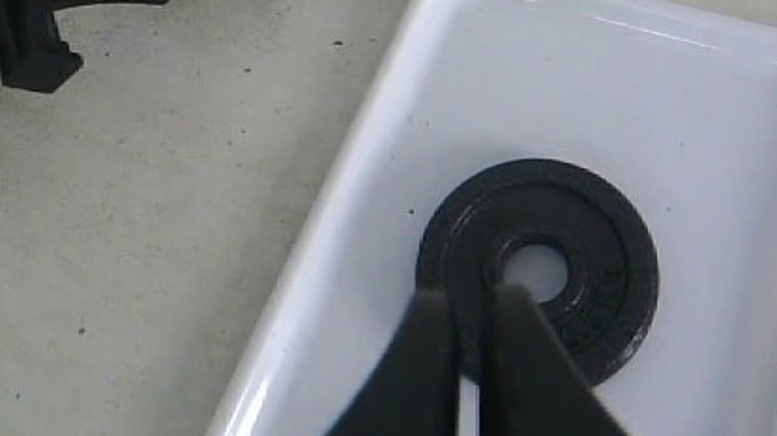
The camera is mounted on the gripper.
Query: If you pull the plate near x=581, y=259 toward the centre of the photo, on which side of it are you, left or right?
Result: left
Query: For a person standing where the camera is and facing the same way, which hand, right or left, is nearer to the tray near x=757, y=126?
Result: right
